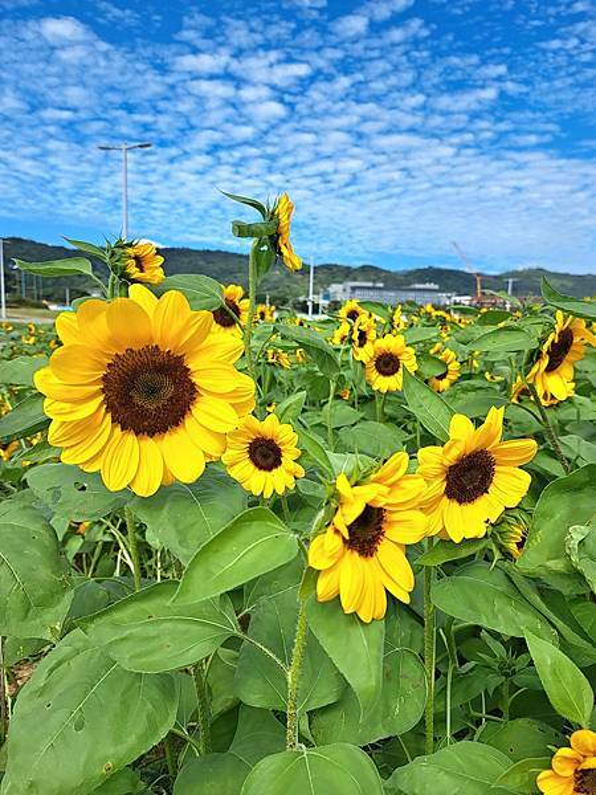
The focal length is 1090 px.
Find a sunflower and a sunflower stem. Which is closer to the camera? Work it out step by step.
Sunflower: at (143, 388), depth ≈ 79.3 cm
Sunflower stem: at (429, 652), depth ≈ 88.7 cm
Depths: 79.3 < 88.7
Closer to the camera: sunflower
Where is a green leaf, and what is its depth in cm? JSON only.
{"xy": [160, 630], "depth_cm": 78.8}
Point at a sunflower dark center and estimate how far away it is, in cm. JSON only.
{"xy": [147, 390], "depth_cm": 79.4}
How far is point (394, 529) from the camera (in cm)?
74.0
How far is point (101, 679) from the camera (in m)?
0.819
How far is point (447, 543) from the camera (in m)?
0.843
